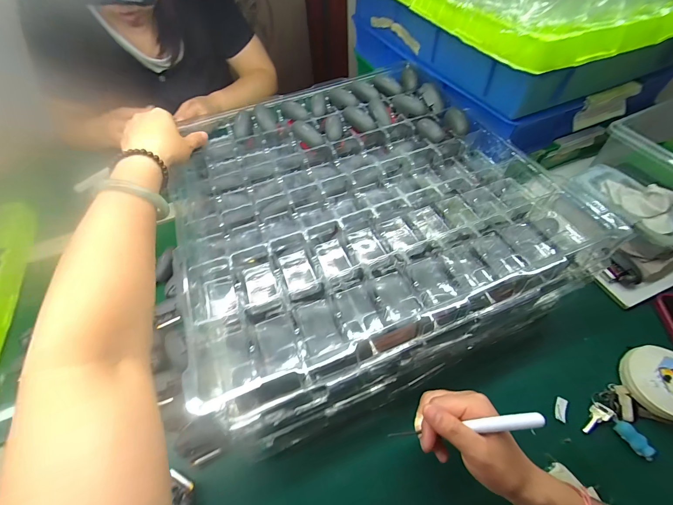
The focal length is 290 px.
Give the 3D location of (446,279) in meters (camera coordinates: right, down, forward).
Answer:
(0.120, 0.029, 0.313)

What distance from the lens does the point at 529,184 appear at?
0.39 m

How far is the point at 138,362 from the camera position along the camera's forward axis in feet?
0.71

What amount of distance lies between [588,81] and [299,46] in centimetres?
147.6

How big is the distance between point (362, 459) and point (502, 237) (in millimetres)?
329

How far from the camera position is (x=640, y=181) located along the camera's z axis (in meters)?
0.44

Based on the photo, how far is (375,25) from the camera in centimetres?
61.8

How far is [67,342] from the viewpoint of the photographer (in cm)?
18.6

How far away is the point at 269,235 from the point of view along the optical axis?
1.210 ft

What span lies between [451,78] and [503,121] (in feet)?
0.42

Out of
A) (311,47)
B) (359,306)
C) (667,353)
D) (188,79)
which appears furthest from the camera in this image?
(311,47)

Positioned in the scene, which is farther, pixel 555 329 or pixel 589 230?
pixel 555 329

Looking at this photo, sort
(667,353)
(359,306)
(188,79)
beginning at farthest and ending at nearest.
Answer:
(188,79)
(667,353)
(359,306)

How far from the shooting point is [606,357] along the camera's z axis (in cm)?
37.3

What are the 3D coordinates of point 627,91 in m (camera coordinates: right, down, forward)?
(0.466, -0.257, 0.460)

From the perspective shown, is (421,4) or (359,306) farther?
(421,4)

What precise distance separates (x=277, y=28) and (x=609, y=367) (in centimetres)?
176.6

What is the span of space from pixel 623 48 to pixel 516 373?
17.61 inches

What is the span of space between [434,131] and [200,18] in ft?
1.96

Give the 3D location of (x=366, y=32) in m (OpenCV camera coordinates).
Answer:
(0.068, -0.504, 0.658)

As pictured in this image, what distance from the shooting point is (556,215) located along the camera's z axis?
357 mm

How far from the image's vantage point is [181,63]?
0.67 m

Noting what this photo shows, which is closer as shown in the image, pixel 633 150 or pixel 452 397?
pixel 452 397
